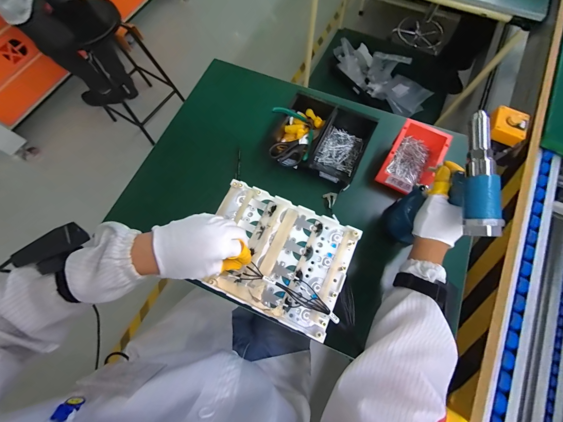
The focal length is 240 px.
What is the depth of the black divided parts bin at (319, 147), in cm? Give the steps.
Edges: (272, 110), (366, 147)
Real size ≈ 24.8 cm
Size in the image = sqrt((366 - 272)^2 + (147 - 110)^2) = 101 px
Distance = focal length * real size / size in the image = 240 * 24.8 / 101 = 58.9 cm
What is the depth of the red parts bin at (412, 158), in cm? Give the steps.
Edges: (431, 126), (397, 191)
Real size ≈ 17.2 cm
Size in the image = sqrt((431 - 397)^2 + (191 - 126)^2) = 73 px
Distance = focal length * real size / size in the image = 240 * 17.2 / 73 = 56.5 cm
